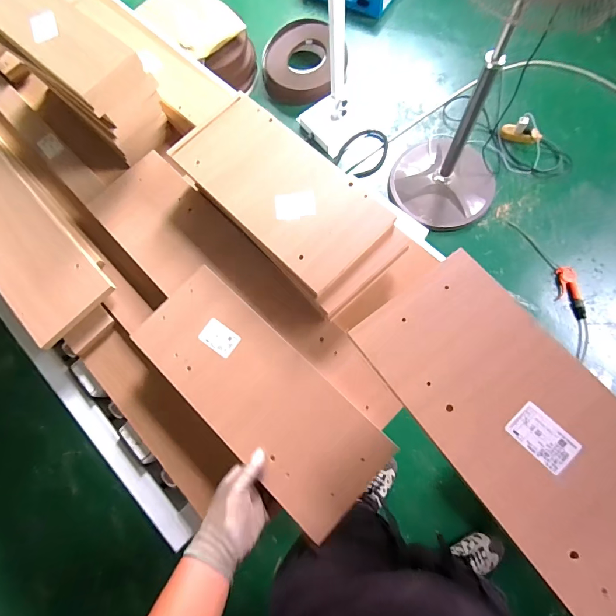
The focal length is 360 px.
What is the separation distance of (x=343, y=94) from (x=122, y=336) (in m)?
1.451

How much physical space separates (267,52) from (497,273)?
1.468m

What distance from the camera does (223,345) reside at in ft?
1.892

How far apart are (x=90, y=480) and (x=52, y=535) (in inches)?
8.51

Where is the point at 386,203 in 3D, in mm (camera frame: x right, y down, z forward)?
(323, -429, 1476)

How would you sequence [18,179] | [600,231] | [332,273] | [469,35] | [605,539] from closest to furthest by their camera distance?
1. [605,539]
2. [332,273]
3. [18,179]
4. [600,231]
5. [469,35]

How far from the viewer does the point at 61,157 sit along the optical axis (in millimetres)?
796

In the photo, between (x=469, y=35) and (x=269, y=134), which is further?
(x=469, y=35)

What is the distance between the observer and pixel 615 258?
1.396 metres

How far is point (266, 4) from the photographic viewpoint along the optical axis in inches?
76.95

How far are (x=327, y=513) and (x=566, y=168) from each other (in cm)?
164.9

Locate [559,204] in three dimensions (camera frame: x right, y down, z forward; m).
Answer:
(1.012, -0.416, 1.441)

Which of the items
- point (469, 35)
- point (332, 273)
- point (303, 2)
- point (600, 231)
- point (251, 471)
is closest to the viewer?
point (251, 471)

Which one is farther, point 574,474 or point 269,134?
point 269,134

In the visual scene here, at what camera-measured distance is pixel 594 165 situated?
57.40 inches

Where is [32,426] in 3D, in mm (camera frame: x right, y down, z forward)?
(-1026, 443, 1336)

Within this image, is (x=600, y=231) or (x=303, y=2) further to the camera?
(x=303, y=2)

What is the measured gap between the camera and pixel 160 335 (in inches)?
23.33

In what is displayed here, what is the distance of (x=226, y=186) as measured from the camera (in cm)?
59.8

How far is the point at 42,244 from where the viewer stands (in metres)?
0.691

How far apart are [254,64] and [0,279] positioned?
1.628m

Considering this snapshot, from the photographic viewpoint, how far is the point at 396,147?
1.595 metres

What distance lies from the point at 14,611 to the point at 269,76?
2323 mm
